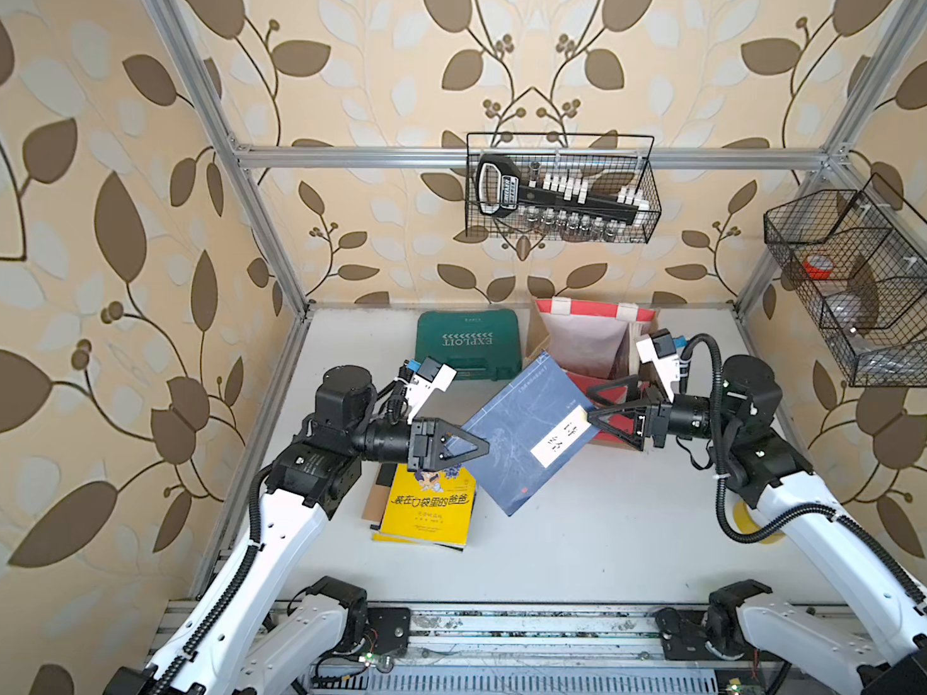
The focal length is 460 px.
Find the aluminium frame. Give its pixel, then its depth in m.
(247, 157), 0.924 m
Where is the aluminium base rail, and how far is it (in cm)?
(486, 649), 73.7 cm
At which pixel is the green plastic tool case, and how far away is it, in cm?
(484, 343), 107.8 cm
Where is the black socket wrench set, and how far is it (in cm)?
(558, 199), 84.5 cm
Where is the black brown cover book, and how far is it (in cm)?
(374, 507), 79.1 cm
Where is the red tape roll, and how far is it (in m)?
(817, 266), 0.818 m
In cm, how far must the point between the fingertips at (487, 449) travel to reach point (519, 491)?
6.9
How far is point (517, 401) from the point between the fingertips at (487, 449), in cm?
7.4
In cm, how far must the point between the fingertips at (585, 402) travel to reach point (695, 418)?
14.2
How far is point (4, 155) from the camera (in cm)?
52.2
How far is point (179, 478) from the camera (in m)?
0.81
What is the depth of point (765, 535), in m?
0.50
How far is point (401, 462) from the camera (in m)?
0.58
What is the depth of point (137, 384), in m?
0.71
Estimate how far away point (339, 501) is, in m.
0.54
